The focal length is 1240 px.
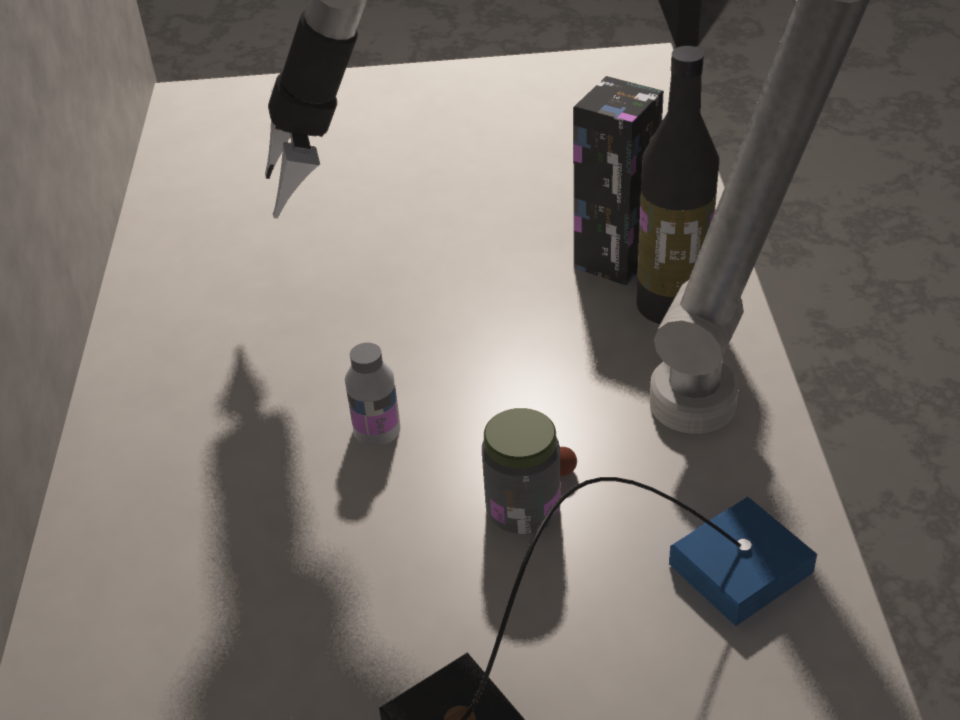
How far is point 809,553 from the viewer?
105.7cm

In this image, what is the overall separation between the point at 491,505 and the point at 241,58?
2464mm

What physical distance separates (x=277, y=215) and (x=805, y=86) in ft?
1.890

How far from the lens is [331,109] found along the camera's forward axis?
3.987ft

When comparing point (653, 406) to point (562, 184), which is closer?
point (653, 406)

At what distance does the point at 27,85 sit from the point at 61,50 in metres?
0.137

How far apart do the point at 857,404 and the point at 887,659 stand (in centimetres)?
127.0

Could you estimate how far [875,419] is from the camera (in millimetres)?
2191

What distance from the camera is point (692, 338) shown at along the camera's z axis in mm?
1135

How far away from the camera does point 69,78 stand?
4.522 feet

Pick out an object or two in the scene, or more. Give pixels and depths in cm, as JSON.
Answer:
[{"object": "jar", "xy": [520, 469], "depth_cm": 107.0}]

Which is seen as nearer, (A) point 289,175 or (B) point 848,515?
(A) point 289,175

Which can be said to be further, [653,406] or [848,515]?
[848,515]

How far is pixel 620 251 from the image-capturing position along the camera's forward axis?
4.457 ft

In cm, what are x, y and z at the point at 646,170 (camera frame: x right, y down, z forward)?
(16.4, -18.7, 122.7)

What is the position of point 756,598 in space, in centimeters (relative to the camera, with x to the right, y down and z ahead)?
(23.0, 19.8, 103.3)

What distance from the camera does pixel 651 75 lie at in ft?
5.669

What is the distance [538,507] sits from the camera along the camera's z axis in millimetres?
1100
